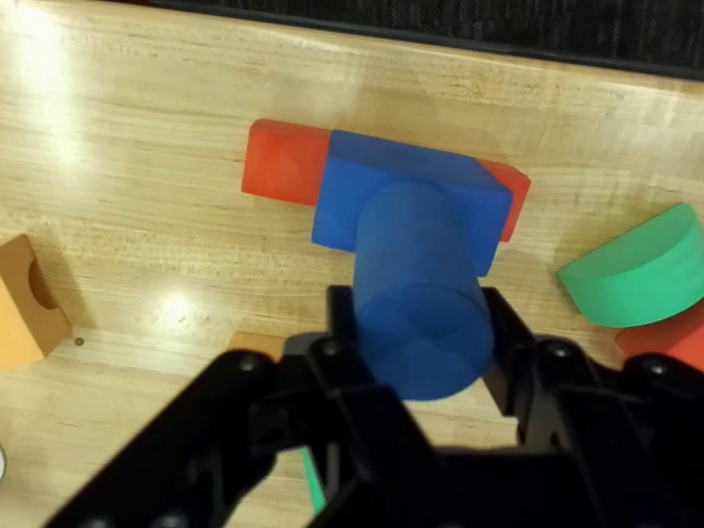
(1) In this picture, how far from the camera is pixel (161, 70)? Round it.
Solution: 30 centimeters.
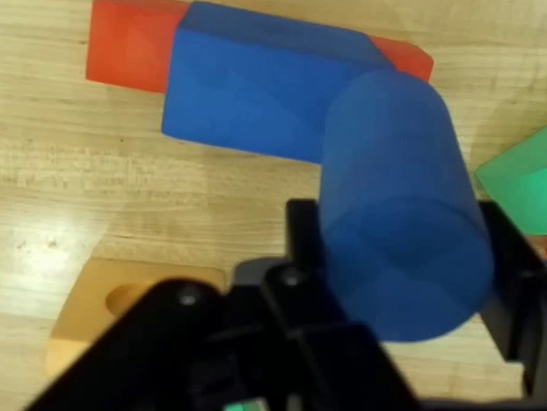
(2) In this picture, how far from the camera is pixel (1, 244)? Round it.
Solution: 36 centimeters.
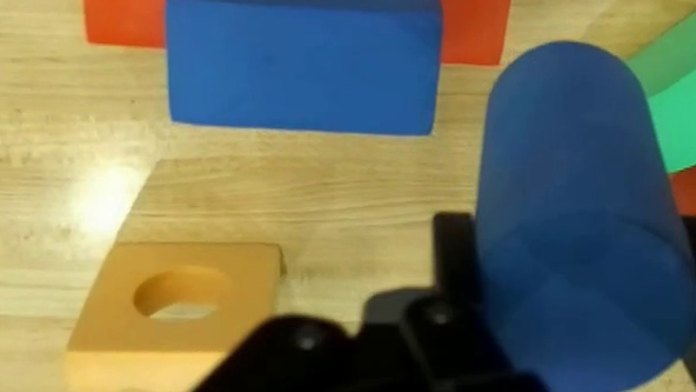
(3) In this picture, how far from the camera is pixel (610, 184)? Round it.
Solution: 15 centimeters.
